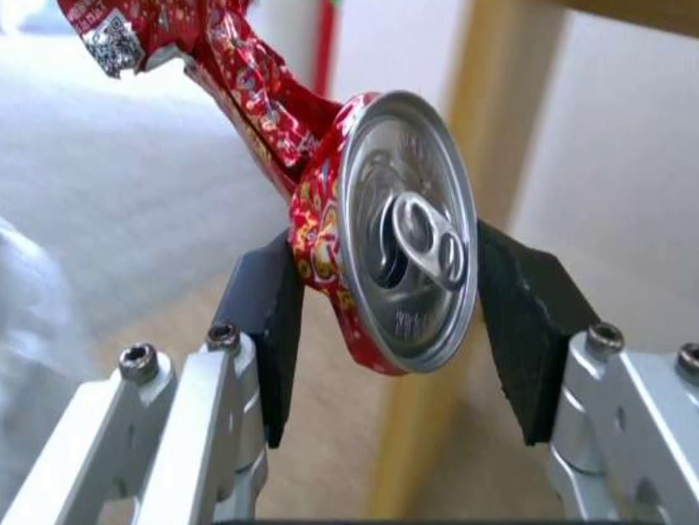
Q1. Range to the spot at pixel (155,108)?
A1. Approx. 1.828 m.

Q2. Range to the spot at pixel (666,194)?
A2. Approx. 0.810 m.

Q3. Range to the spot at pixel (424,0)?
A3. Approx. 0.959 m.

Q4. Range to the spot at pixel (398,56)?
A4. Approx. 1.027 m.

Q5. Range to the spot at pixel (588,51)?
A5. Approx. 0.825 m.

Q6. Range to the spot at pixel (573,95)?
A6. Approx. 0.857 m.

